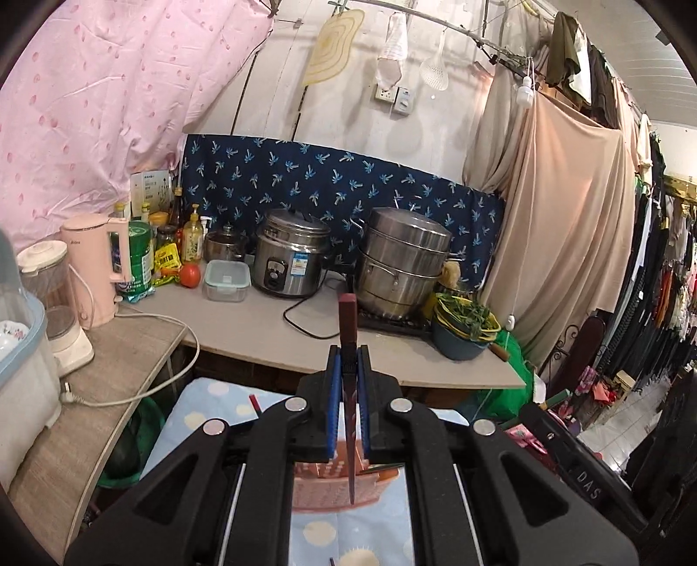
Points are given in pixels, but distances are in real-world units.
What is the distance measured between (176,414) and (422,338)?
30.11 inches

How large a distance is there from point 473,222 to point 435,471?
1.167 metres

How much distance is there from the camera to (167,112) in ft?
2.080

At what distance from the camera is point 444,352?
31.80 inches

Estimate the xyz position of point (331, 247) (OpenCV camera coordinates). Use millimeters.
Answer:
(-74, -151, 1143)

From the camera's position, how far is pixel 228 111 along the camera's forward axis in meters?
0.929

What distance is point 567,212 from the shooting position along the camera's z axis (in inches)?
35.89

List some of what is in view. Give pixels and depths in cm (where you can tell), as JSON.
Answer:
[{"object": "pink perforated utensil basket", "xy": [331, 488], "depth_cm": 27.3}, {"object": "pink kettle", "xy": [100, 268]}, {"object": "rice cooker", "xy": [290, 264], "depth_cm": 81.8}, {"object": "stacked steel steamer pot", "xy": [403, 264], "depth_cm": 76.5}, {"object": "dark red chopstick", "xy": [349, 344], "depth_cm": 10.7}]

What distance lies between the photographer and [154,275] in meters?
0.737

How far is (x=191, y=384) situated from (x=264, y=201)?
776mm

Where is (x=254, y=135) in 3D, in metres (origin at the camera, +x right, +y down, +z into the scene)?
(-0.412, -0.643, 0.992)

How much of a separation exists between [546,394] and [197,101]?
7.031ft

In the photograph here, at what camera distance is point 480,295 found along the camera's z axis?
3.668 ft

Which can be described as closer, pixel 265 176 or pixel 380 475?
pixel 380 475

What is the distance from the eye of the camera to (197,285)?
780 millimetres

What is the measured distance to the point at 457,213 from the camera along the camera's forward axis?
108.3 centimetres

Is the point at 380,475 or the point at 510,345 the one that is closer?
the point at 380,475
